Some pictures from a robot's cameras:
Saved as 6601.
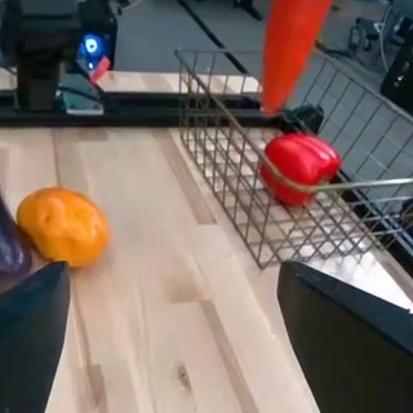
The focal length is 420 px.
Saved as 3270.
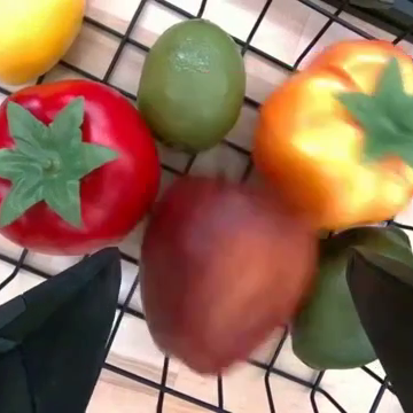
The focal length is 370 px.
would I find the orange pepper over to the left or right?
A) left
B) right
B) right
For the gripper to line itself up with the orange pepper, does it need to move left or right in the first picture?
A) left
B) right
A) left
